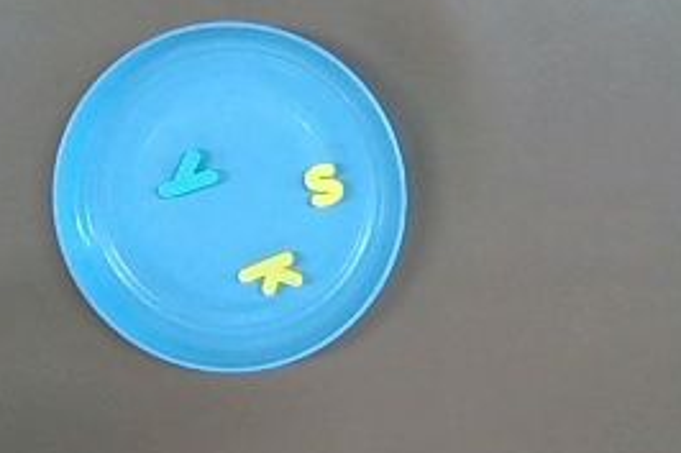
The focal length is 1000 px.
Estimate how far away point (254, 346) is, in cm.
57.3
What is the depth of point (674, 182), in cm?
58.2
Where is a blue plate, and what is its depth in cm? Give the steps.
Pixel: (139, 280)
Edges: (52, 197), (408, 197)
Span in pixels = 408 - 52 = 356 px
True span ~ 20.0 cm
Distance = focal length * true span / span in pixels = 1000 * 20.0 / 356 = 56.2 cm
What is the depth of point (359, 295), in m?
0.569
